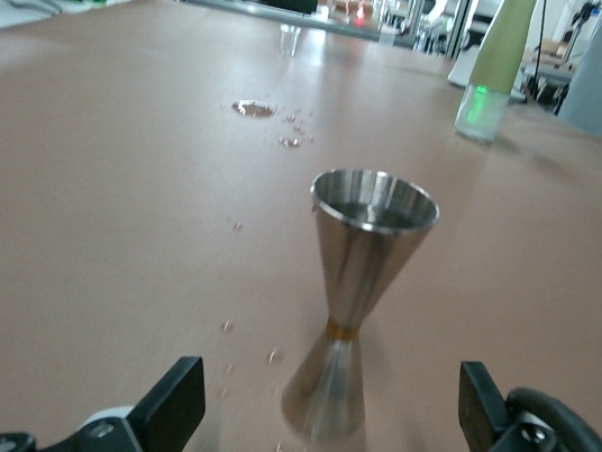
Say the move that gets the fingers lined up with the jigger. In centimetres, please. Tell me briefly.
Approximately 1.0 cm right and 3.9 cm up.

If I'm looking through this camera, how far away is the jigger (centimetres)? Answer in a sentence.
It's 16.3 cm away.

